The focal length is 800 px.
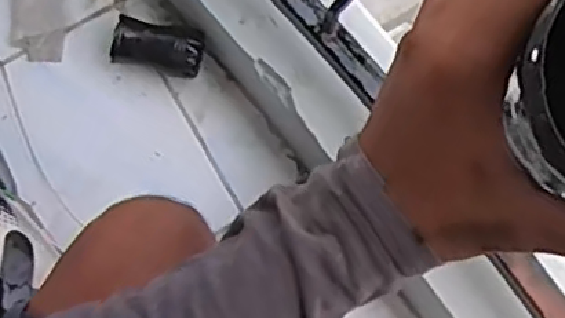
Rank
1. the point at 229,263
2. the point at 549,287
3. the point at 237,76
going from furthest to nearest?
the point at 237,76 → the point at 549,287 → the point at 229,263

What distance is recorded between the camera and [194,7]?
0.904m

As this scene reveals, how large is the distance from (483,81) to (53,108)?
720mm

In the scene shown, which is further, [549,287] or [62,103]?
[62,103]

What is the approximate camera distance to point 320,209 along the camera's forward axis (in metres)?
0.333

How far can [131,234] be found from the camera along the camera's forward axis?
416 mm

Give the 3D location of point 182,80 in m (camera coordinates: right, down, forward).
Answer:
(-0.117, -0.092, 0.919)

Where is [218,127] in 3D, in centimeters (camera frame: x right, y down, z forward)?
(-7.7, -3.8, 94.0)

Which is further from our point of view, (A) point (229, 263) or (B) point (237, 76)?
(B) point (237, 76)

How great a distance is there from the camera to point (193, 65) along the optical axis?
91.1cm

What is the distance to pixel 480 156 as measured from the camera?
298 millimetres

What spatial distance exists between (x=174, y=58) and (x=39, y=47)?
0.168 metres

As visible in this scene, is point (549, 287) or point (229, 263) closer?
point (229, 263)

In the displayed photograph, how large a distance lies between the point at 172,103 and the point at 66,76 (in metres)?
0.131

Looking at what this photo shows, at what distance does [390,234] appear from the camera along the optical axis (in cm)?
31.6

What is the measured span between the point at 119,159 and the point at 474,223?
682mm

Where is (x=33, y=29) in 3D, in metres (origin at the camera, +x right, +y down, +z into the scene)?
(-0.299, -0.155, 0.928)

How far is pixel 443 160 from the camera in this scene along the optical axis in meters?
0.307

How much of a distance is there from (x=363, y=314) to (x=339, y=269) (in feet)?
1.942

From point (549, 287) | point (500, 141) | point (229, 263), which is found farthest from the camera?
point (549, 287)

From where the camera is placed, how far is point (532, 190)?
11.52 inches

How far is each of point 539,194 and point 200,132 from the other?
67.3 cm

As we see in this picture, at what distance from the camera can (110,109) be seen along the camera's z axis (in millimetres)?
931
